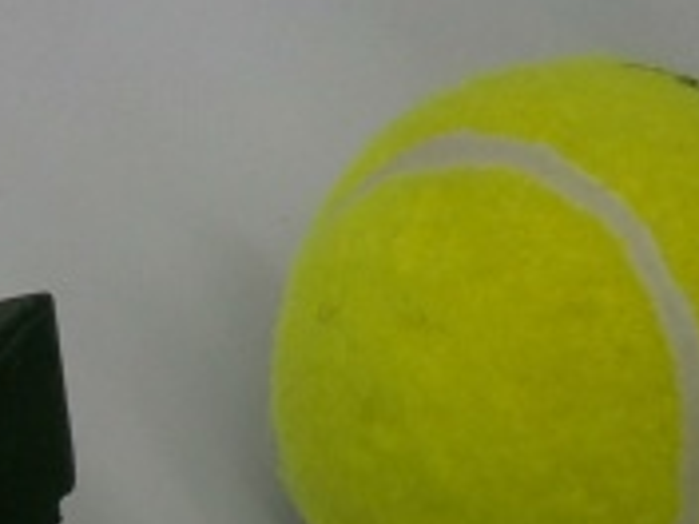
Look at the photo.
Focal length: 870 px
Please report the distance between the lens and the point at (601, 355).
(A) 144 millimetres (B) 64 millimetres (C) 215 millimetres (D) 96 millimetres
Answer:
(B) 64 millimetres
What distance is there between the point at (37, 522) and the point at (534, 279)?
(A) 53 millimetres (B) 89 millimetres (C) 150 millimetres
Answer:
(A) 53 millimetres
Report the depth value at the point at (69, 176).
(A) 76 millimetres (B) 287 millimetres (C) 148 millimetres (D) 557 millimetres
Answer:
(C) 148 millimetres
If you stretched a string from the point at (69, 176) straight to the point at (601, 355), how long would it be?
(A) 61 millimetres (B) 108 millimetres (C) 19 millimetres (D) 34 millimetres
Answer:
(B) 108 millimetres
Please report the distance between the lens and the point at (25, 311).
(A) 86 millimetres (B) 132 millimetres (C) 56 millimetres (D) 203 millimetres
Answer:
(A) 86 millimetres
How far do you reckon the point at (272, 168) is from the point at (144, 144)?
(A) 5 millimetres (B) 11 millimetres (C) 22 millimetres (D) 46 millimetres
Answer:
(C) 22 millimetres
